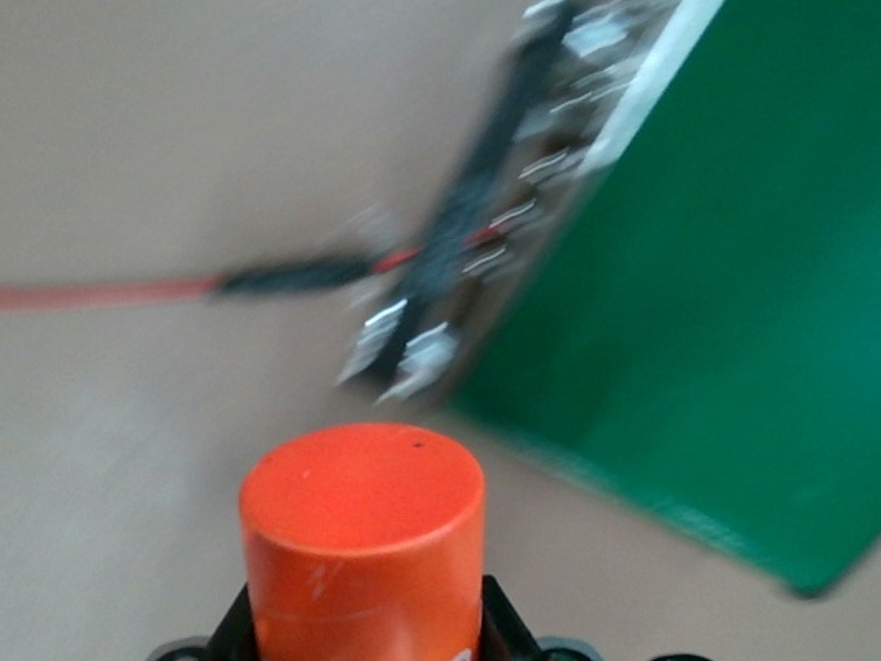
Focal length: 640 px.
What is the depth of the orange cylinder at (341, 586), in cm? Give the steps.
Real span ~ 4.3 cm
Edges: (248, 586), (480, 586)
Span in the image = 480 - 248 = 232 px
Depth = focal length * real span / span in the image = 640 * 4.3 / 232 = 11.9 cm
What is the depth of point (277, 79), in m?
0.206
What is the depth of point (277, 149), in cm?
21.4
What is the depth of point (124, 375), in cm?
23.8
